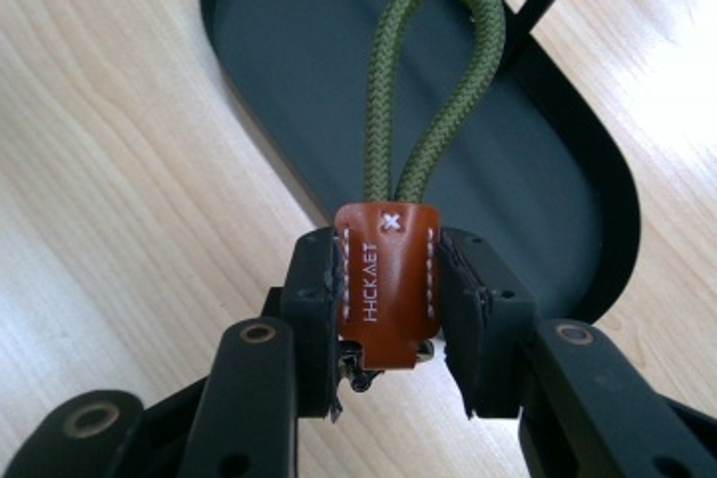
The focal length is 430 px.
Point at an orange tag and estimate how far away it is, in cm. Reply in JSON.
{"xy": [389, 232], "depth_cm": 9.7}
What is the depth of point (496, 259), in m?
0.089
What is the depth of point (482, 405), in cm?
8.0
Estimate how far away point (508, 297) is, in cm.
7.7
